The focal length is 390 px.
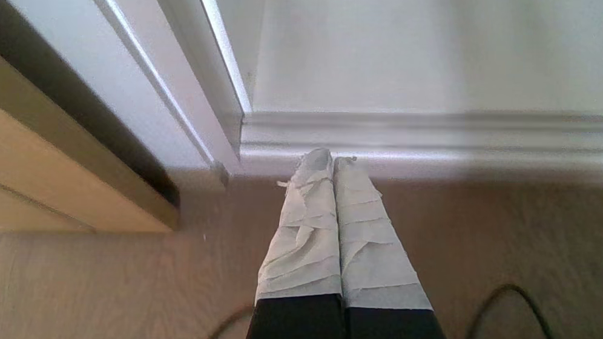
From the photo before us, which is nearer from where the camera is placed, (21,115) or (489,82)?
(21,115)

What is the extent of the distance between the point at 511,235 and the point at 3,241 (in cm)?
99.7

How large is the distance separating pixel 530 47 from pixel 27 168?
89.8 cm

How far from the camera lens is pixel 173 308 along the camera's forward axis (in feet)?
2.309

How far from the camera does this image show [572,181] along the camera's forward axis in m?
0.772

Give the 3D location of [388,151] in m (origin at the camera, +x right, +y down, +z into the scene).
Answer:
(0.163, -0.035, 0.748)

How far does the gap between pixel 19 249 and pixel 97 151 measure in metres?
0.459

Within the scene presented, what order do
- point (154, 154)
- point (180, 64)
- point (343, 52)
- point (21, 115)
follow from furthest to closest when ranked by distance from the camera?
point (343, 52), point (154, 154), point (180, 64), point (21, 115)

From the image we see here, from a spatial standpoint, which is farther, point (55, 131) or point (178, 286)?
point (178, 286)

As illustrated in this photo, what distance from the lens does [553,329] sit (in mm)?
670

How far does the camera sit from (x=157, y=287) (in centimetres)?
72.1

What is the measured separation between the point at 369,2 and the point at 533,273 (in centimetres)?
64.1

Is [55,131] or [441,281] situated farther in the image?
[441,281]

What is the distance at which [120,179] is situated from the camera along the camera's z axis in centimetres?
54.0

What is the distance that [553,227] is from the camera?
2.437 feet

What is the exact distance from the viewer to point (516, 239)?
0.736 meters

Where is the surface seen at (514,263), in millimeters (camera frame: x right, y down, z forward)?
(386, 171, 718)

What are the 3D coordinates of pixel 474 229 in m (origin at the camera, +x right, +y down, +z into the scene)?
(0.326, 0.113, 0.748)

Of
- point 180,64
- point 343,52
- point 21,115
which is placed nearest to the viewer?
point 21,115

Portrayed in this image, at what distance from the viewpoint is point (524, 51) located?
80.8cm

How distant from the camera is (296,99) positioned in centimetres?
79.4

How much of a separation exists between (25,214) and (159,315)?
0.285 meters

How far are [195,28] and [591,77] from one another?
0.745 meters
